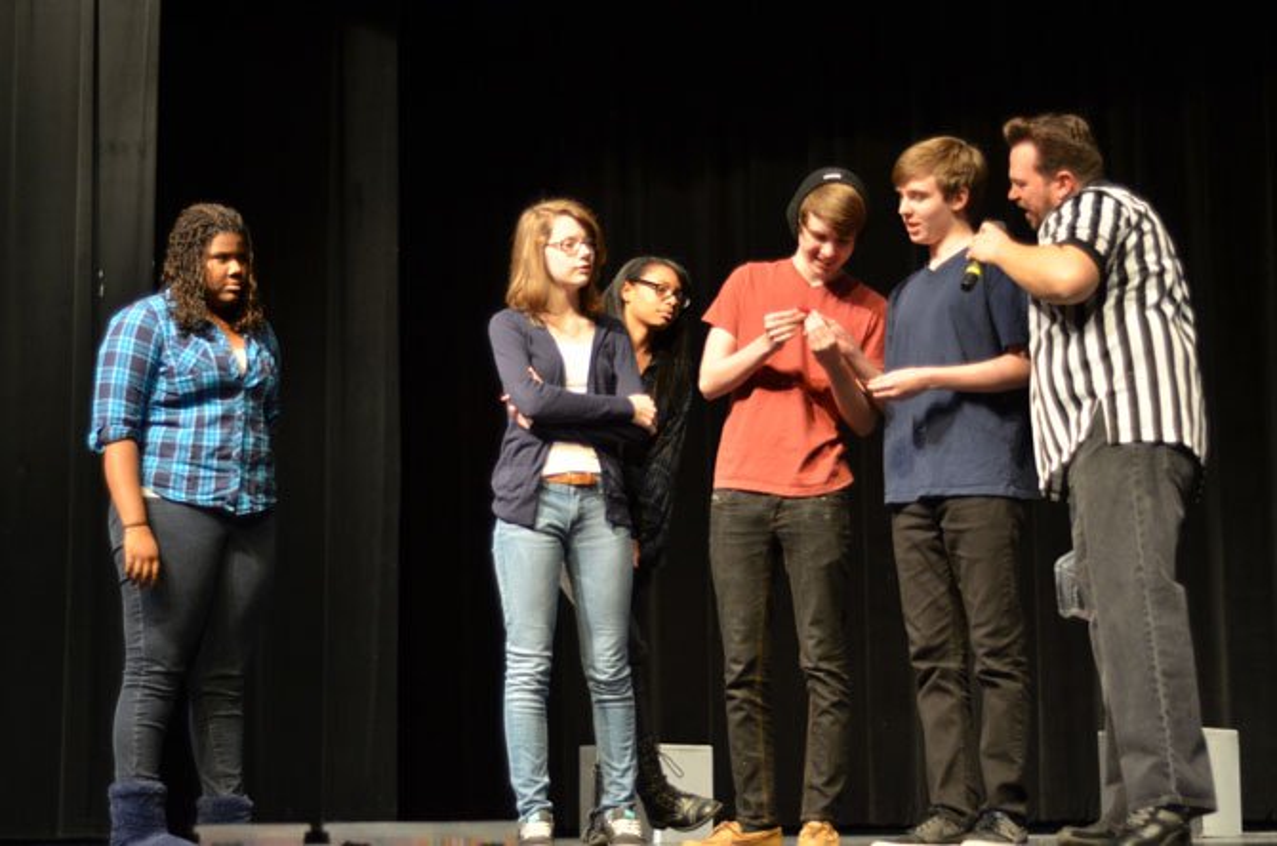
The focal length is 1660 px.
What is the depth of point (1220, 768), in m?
4.082
